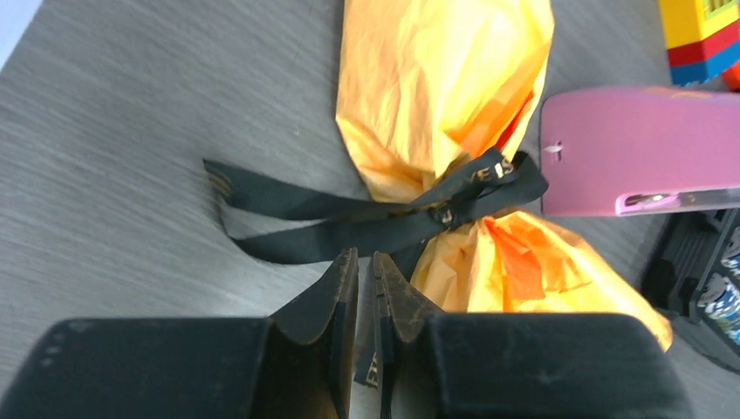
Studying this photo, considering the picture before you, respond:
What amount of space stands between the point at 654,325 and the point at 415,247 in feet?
0.590

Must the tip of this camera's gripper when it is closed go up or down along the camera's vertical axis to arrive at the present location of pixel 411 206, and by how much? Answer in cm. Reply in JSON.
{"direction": "up", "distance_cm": 2.1}

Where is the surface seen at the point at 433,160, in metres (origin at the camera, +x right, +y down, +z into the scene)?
(0.037, -0.029, 0.218)

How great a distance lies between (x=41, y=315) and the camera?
0.206 meters

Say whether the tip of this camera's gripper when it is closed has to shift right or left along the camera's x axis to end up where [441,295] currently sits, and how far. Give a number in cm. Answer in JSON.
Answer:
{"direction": "right", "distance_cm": 4.8}

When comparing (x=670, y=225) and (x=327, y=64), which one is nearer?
(x=327, y=64)

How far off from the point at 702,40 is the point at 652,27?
0.146 feet

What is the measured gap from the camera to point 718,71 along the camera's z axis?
1.229 feet

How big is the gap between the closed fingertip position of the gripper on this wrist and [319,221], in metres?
0.116

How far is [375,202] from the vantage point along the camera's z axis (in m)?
0.263

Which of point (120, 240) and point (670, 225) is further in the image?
point (670, 225)

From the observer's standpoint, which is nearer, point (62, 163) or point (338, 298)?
point (338, 298)

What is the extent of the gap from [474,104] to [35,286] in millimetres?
277

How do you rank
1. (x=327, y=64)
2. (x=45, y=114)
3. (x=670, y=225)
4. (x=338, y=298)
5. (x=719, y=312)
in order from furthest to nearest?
1. (x=670, y=225)
2. (x=719, y=312)
3. (x=327, y=64)
4. (x=45, y=114)
5. (x=338, y=298)

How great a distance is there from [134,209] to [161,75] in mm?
79

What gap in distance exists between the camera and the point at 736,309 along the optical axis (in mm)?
366

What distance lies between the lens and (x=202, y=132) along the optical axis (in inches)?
8.96

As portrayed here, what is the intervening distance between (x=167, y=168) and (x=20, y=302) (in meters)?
0.103

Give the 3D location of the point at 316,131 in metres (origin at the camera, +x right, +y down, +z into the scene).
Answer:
(-0.036, -0.053, 0.254)

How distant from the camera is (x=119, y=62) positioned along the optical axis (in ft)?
0.681

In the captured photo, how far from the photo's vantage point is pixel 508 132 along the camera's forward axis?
244 millimetres

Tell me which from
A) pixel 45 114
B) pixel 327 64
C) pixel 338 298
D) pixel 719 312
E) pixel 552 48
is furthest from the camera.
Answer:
pixel 719 312

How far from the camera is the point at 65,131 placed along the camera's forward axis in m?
0.201

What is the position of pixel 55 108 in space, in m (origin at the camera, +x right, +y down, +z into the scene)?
(-0.168, -0.054, 0.199)

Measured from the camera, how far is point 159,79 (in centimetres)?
21.6

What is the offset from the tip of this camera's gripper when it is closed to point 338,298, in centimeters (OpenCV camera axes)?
(-0.5, 0.4, -5.5)

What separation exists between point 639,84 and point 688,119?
0.165 metres
